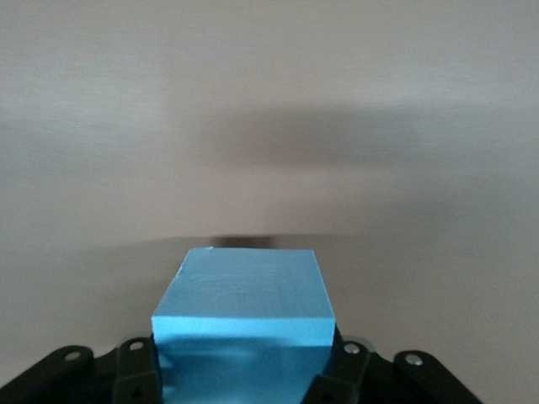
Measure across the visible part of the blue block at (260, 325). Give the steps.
Physical span: about 6.2 cm
Edges: (152, 325), (334, 325)
Apparent span = 334 - 152 = 182 px
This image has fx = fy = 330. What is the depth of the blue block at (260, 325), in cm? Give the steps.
Depth = focal length * physical span / apparent span = 330 * 6.2 / 182 = 11.2 cm
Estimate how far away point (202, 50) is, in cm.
16.2
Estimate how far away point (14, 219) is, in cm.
17.2
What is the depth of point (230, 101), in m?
0.17
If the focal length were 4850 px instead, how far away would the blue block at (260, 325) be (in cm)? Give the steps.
Depth = focal length * physical span / apparent span = 4850 * 6.2 / 182 = 165.2 cm
